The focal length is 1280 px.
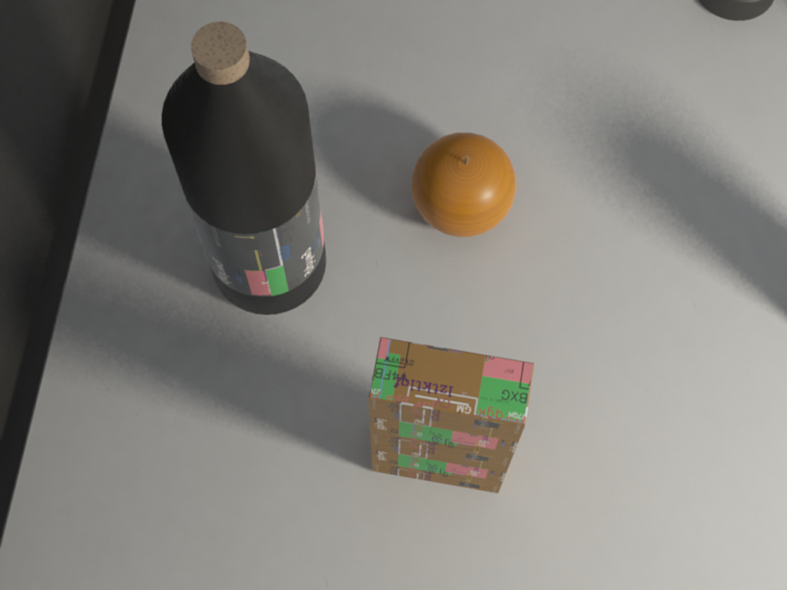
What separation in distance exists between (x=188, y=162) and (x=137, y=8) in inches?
14.27

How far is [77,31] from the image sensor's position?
39.11 inches

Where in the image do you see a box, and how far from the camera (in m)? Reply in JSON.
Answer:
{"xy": [446, 413], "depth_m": 0.744}

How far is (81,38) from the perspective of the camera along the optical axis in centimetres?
100.5

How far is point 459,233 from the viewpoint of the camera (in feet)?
3.13

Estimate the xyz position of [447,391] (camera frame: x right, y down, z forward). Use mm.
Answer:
(32, 56, 744)

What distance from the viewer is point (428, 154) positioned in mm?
945

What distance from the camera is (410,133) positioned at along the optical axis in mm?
1020

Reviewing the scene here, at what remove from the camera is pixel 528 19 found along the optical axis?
3.469ft

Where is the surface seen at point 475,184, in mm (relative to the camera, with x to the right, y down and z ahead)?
(59, -80, 927)

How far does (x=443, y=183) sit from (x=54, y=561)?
38.6 cm

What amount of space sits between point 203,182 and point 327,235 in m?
0.24

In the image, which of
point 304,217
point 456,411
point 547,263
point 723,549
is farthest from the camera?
point 547,263

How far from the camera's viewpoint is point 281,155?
74.9cm

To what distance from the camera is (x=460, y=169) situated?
92.9 cm

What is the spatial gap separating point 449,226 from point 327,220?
0.10m

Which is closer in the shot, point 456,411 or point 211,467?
point 456,411

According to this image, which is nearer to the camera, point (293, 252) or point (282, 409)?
point (293, 252)
